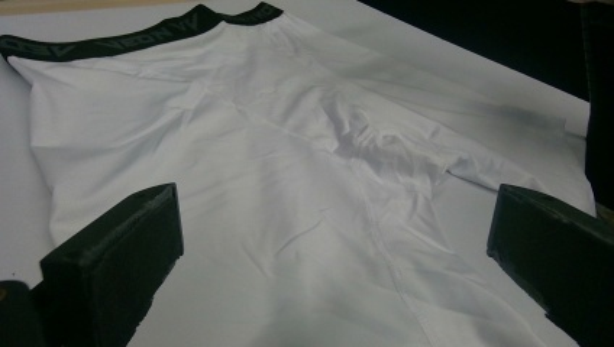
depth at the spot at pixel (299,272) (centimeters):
16.8
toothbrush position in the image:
Not in frame.
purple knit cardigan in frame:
False.
